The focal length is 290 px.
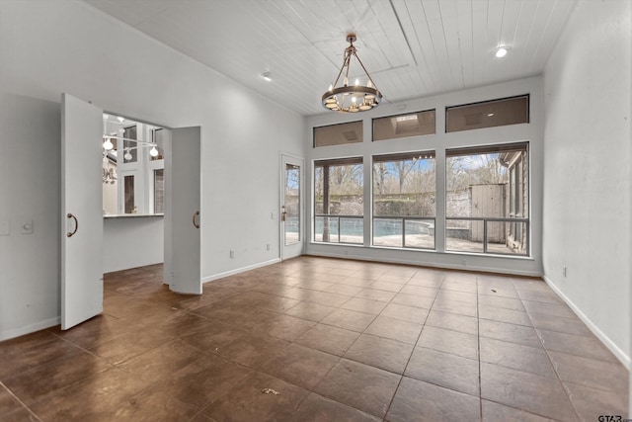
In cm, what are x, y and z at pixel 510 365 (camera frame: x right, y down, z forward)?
(151, 120, 227)

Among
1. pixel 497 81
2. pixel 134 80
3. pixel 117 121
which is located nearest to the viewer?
pixel 134 80

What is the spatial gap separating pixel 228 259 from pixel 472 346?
150 inches

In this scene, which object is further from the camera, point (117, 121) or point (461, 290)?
point (117, 121)

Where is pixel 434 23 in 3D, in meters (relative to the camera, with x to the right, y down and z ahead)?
(1.45, -2.29, 3.56)

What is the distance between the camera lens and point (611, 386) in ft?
6.52

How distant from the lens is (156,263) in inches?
242

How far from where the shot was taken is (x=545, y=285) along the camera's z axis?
4.52 meters

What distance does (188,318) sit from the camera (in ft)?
10.5

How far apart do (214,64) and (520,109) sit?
5.33m

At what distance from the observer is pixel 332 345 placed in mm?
2590

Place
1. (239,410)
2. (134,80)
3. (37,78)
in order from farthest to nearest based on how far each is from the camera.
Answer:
(134,80) > (37,78) > (239,410)

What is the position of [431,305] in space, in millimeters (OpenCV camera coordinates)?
(1419, 1169, 3607)

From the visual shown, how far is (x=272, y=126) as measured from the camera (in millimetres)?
6129

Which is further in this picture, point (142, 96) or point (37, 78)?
point (142, 96)

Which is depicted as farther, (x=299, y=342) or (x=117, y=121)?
(x=117, y=121)

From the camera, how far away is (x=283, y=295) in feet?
13.2

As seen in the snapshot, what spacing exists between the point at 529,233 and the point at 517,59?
287 cm

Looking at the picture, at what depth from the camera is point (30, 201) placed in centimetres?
284

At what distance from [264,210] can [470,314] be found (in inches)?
158

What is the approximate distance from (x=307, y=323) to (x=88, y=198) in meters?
2.70

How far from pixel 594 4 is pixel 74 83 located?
5.34 m

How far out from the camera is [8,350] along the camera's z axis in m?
2.47
